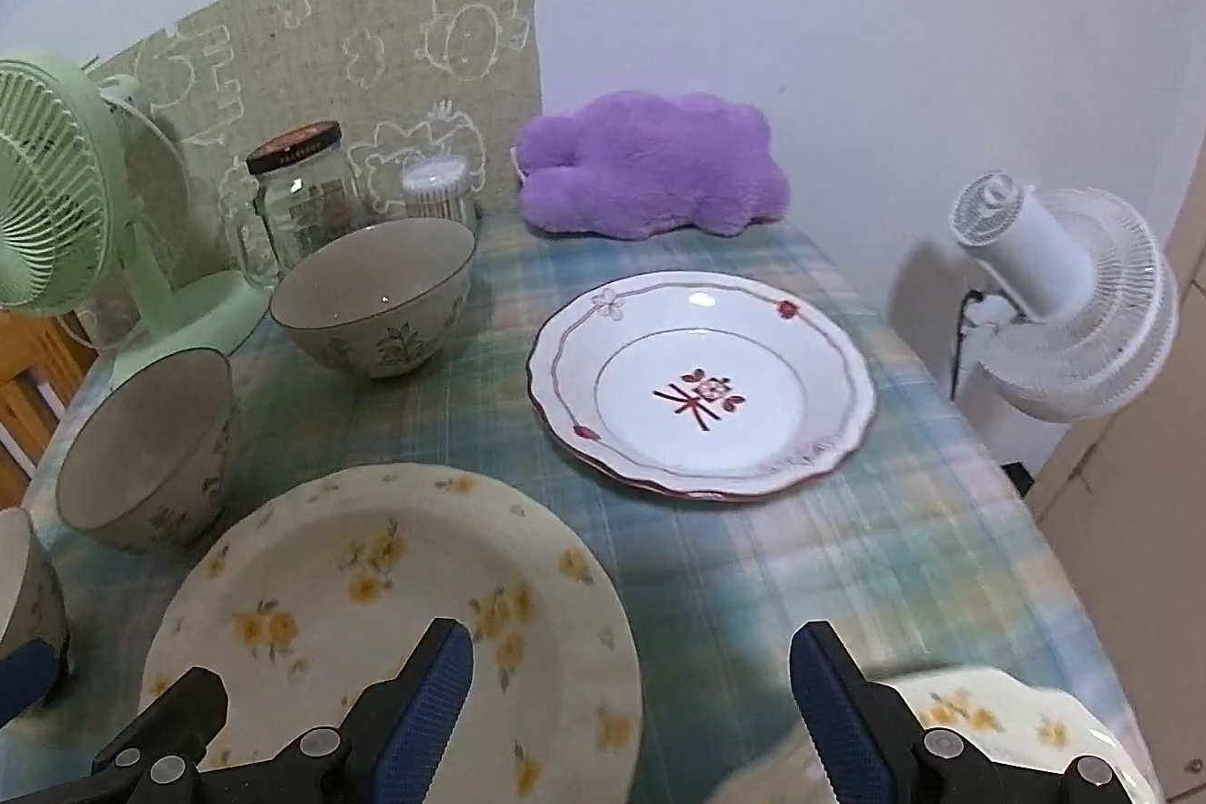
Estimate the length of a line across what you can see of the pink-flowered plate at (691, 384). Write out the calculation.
Physical size: about 17.5 cm
Opposite edges: (529, 372), (876, 397)
Apparent size = sqrt((876 - 529)^2 + (397 - 372)^2) = 348 px
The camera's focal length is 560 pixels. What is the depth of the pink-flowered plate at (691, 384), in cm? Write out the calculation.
Distance from the camera = focal length * physical size / apparent size = 560 * 17.5 / 348 = 28.2 cm
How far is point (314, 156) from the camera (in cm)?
28.5
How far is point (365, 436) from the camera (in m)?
0.29
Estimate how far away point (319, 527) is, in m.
0.22
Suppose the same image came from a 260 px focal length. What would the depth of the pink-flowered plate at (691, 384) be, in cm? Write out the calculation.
Distance from the camera = focal length * physical size / apparent size = 260 * 17.5 / 348 = 13.1 cm
